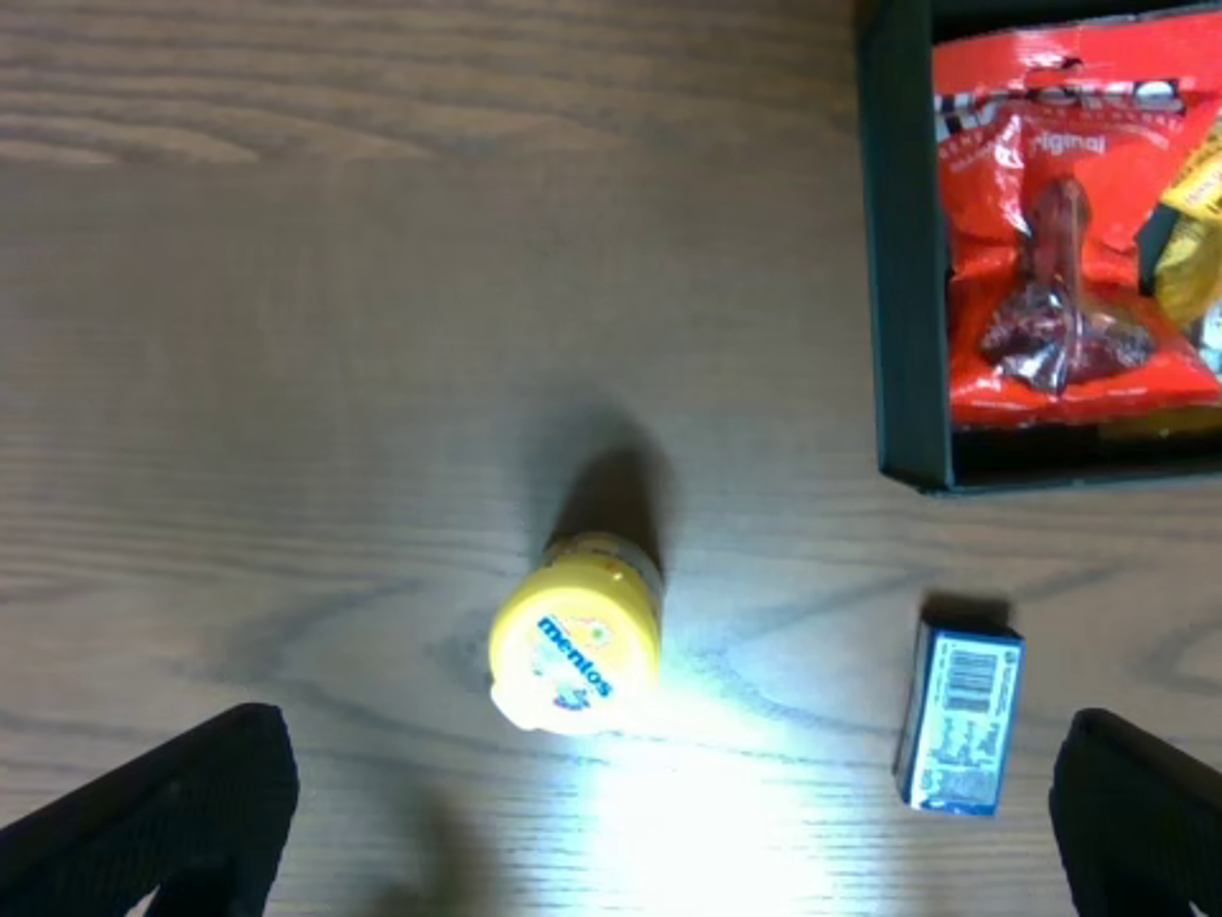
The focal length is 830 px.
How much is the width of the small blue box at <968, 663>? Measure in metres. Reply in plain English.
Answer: Edge to edge, the small blue box at <968, 663> spans 0.041 metres.
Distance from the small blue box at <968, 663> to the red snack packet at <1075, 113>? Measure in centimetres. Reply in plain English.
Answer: The red snack packet at <1075, 113> and the small blue box at <968, 663> sit about 21.0 centimetres from each other.
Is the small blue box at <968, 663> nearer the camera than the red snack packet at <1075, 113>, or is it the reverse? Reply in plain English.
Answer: From the camera's viewpoint, the closer of the small blue box at <968, 663> and the red snack packet at <1075, 113> is the red snack packet.
